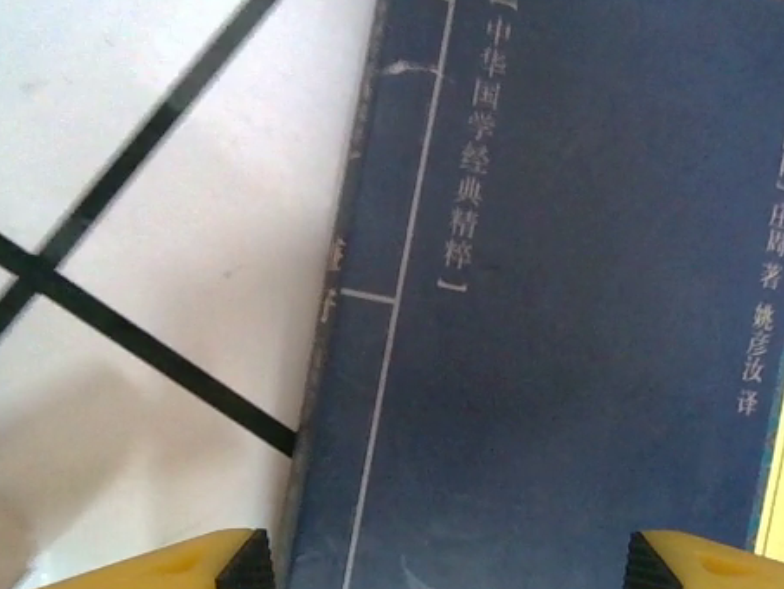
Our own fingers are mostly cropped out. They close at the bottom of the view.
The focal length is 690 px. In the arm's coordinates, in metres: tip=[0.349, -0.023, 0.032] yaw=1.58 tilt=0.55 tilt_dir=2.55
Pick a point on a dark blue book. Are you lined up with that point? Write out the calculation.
Dark blue book: pixel (655, 248)
Going straight down, the gripper lands at: (414, 527)
Offset right in the image: about 0.042 m
Offset up in the image: about 0.046 m
Image right, in the arm's axes = (cos(yaw), sin(yaw)) = (cos(1.58), sin(1.58)) = (-0.009, 1.000)
Image up, in the arm's axes = (-sin(yaw), cos(yaw)) = (-1.000, -0.009)
Move = offset right * image right + offset up * image up = 0.042 * (-0.009, 1.000) + 0.046 * (-1.000, -0.009) = (-0.046, 0.042) m
Target = tip + move = (0.349, -0.023) + (-0.046, 0.042) = (0.303, 0.019) m
Distance to move = sqrt((-0.046)^2 + 0.042^2) = 0.062 m
Lined up (within 0.02 m)? 0.062 >= 0.02, so no
